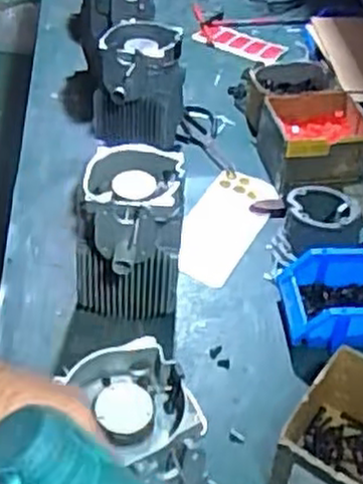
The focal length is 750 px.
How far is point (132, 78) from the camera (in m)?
1.13
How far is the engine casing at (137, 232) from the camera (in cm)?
93.2
